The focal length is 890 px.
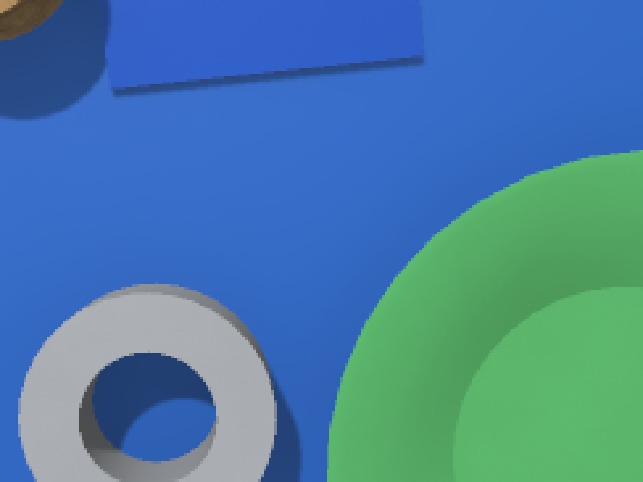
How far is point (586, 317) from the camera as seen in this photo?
8.92 inches

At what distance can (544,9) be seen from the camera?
22.5 cm

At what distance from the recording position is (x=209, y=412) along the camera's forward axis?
0.22 metres

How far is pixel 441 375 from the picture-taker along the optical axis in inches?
8.64

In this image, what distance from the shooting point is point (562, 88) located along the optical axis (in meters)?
0.23

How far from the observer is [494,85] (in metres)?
0.23

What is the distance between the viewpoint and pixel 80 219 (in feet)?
0.71

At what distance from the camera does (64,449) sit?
0.663 ft

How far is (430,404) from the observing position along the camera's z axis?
8.65 inches
